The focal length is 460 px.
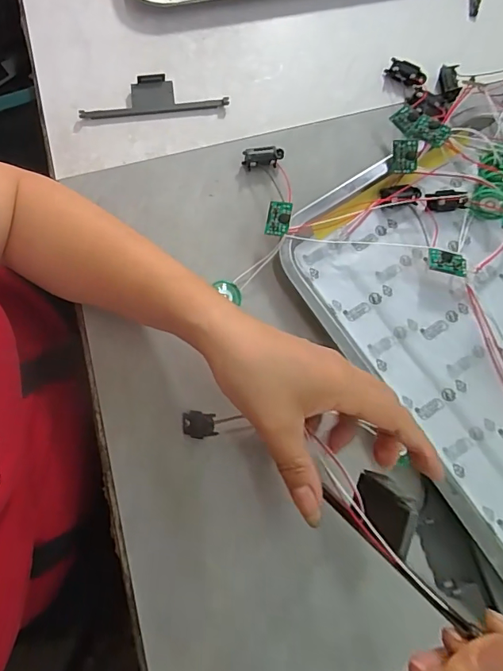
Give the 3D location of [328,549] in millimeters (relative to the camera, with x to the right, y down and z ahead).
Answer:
(44, 133, 373)

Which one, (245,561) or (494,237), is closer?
(245,561)

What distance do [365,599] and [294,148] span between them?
340 millimetres

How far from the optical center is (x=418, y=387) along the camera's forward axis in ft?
1.329

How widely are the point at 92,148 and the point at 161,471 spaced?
10.77 inches

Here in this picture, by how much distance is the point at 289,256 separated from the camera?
377 mm

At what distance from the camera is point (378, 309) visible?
15.95 inches

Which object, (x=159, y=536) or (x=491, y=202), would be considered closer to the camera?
(x=159, y=536)

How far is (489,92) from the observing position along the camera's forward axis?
433 mm

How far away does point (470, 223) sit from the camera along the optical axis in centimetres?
42.5

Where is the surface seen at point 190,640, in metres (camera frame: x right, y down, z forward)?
(-0.048, 0.192, 0.364)

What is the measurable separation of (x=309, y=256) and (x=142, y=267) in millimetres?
158

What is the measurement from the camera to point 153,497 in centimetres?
36.6

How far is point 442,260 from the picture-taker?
1.309 ft

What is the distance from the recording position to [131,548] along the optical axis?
1.191 feet

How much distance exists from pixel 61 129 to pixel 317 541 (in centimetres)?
38.4

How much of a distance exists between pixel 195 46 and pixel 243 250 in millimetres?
216

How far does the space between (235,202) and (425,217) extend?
0.532 ft

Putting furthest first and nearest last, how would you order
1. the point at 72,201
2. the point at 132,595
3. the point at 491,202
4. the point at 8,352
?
1. the point at 491,202
2. the point at 132,595
3. the point at 72,201
4. the point at 8,352

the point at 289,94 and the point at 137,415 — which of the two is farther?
the point at 289,94

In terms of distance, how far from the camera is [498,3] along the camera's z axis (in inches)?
18.17

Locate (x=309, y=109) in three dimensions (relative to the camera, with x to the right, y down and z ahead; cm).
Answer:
(5.4, -21.6, 41.3)

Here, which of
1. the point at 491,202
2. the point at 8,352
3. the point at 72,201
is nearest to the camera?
the point at 8,352
